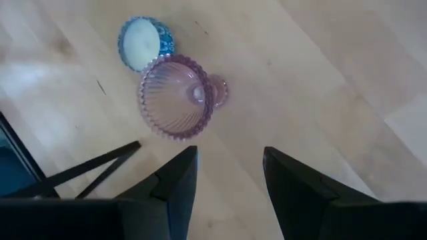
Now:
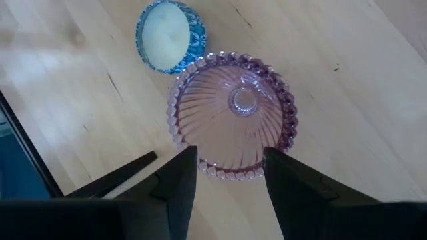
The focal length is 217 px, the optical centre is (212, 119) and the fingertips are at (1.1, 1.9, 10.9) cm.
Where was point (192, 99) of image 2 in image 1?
[155, 91]
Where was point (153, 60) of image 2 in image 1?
[132, 63]
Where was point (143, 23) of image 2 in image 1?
[123, 35]
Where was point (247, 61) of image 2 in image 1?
[187, 61]
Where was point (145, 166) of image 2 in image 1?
[131, 155]
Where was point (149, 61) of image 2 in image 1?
[129, 65]
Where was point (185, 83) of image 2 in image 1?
[146, 77]
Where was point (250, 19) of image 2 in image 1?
[207, 29]
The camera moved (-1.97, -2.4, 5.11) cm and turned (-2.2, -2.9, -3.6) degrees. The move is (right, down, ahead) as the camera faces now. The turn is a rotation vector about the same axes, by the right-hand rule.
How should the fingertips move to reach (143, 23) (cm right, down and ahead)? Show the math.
Match in image 1: (123, 35)
Lens distortion: small
Corrected for the turn = (123, 35) rotated by (2.2, 2.9, 3.6) degrees = (140, 22)
Shift in x = 140 - 143 = -3 px, too small to triangulate
Estimated depth ≈ 19.3 cm
Right of the camera = (x - centre x) * depth / focal length = (143 - 212) * 19.3 / 217 = -6.1 cm
Down from the camera = (y - centre y) * depth / focal length = (23 - 119) * 19.3 / 217 = -8.5 cm
Offset = (right, down, depth) - fingertips = (-6.1, -8.5, 19.3) - (1.1, 1.9, 10.9) = (-7.2, -10.4, 8.4) cm
Between the fingers? no
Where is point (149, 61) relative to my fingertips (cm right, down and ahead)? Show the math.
Match in image 1: (129, 65)
Lens distortion: small
Corrected for the turn = (129, 65) rotated by (2.2, 2.9, 3.6) degrees = (144, 52)
Shift in y = 52 - 61 = -9 px, too small to triangulate
Estimated depth ≈ 19.7 cm
Right of the camera = (x - centre x) * depth / focal length = (149 - 212) * 19.7 / 217 = -5.7 cm
Down from the camera = (y - centre y) * depth / focal length = (61 - 119) * 19.7 / 217 = -5.3 cm
Offset = (right, down, depth) - fingertips = (-5.7, -5.3, 19.7) - (1.1, 1.9, 10.9) = (-6.8, -7.2, 8.8) cm
Between the fingers? no
